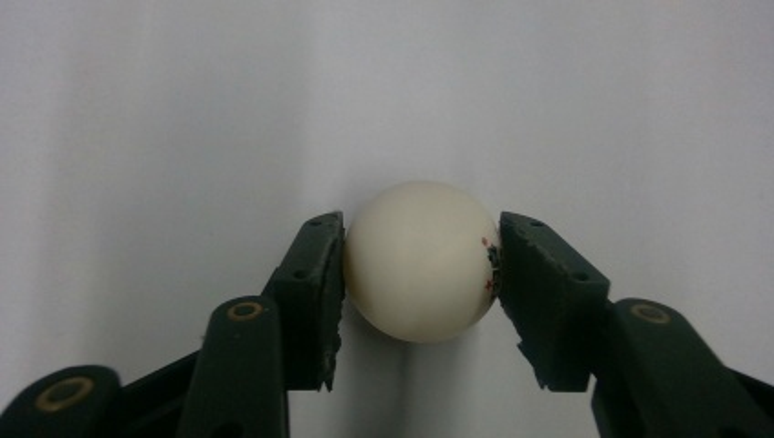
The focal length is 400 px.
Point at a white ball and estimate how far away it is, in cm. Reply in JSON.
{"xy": [422, 239], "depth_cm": 7.8}
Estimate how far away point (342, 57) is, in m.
0.130
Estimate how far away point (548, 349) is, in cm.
7.4
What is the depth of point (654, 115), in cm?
13.0
